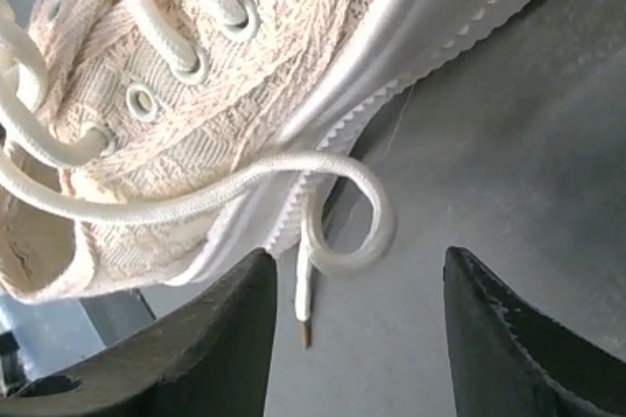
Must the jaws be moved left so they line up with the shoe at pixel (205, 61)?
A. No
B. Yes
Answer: B
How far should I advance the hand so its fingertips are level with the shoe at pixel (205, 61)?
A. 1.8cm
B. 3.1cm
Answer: A
